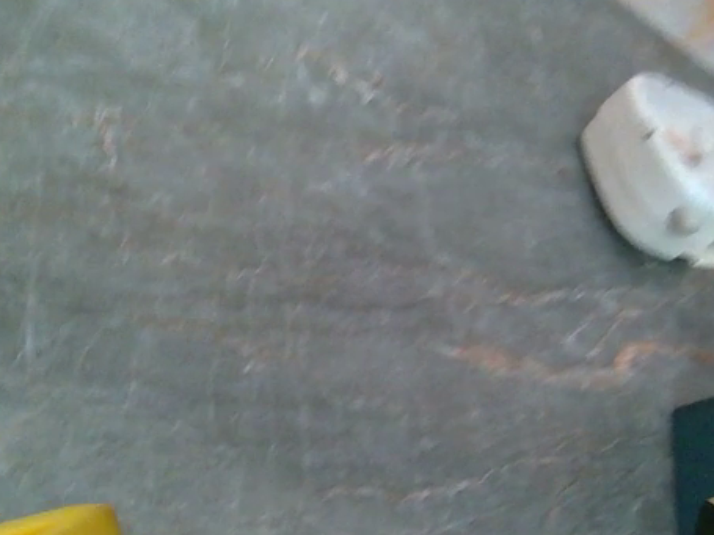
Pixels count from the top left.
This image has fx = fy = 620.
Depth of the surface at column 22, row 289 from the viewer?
It's roughly 17.6 cm from the lens.
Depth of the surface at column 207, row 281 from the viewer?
It's roughly 20.0 cm from the lens.
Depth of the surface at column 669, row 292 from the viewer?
It's roughly 30.3 cm from the lens.
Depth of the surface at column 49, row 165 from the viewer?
It's roughly 19.5 cm from the lens.
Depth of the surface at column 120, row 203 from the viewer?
It's roughly 19.9 cm from the lens.
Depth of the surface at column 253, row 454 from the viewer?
It's roughly 18.2 cm from the lens.
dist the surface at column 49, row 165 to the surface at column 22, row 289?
Close to 4.2 cm.
